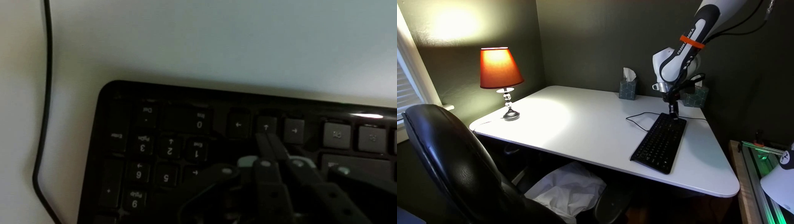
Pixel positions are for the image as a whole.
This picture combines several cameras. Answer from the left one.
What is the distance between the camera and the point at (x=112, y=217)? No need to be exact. ~19 centimetres
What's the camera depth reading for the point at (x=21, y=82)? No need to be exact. ~23 centimetres
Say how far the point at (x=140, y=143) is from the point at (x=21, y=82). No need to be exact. ~11 centimetres
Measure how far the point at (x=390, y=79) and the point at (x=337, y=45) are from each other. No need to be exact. ~5 centimetres
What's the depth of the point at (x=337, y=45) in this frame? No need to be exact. ~21 centimetres
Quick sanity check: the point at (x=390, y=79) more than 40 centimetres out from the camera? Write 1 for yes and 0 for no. 0
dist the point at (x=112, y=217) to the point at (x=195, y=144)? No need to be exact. ~7 centimetres
